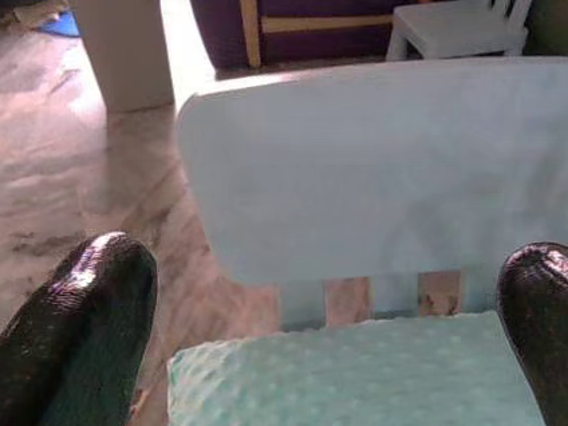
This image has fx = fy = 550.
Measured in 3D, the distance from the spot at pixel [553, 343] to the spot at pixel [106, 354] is 67 millimetres.
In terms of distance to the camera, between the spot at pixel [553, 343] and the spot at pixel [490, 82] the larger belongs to the spot at pixel [490, 82].
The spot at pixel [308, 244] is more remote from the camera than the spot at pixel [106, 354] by 430 millimetres.
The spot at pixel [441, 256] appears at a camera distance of 519 millimetres.
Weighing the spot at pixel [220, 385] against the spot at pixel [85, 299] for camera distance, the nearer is the spot at pixel [85, 299].
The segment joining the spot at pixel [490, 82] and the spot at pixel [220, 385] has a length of 336 millimetres.
